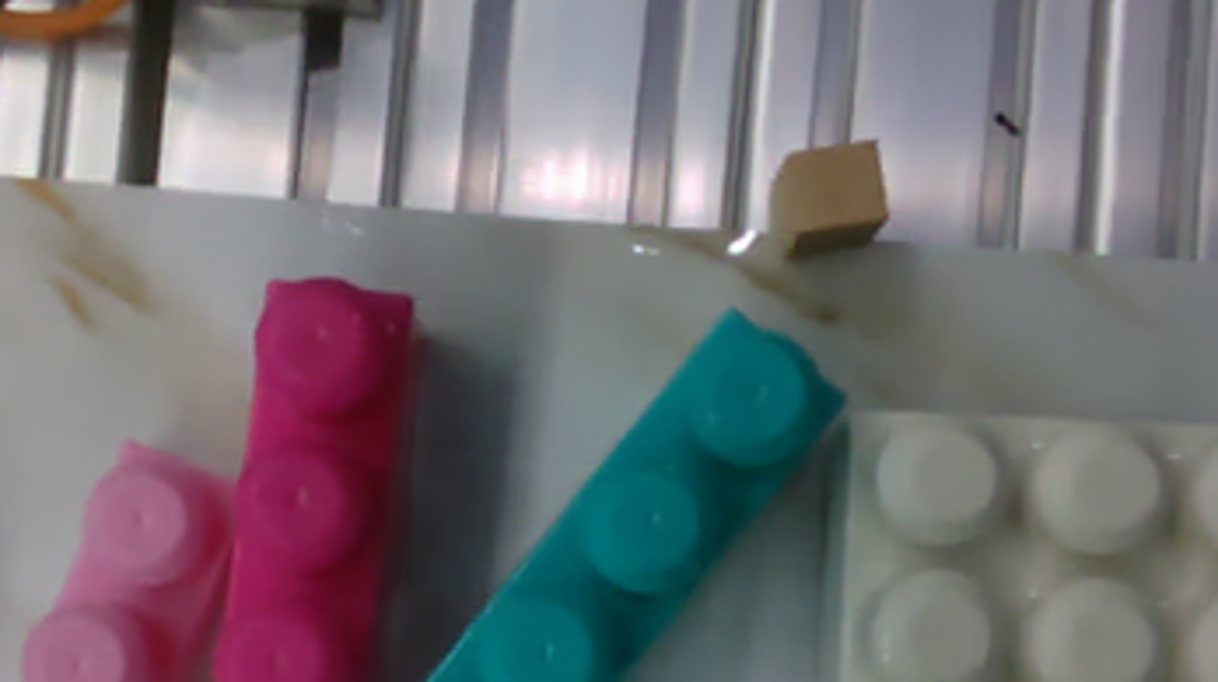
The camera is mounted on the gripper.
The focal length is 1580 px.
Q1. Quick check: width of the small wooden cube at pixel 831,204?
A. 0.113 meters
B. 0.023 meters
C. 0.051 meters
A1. B

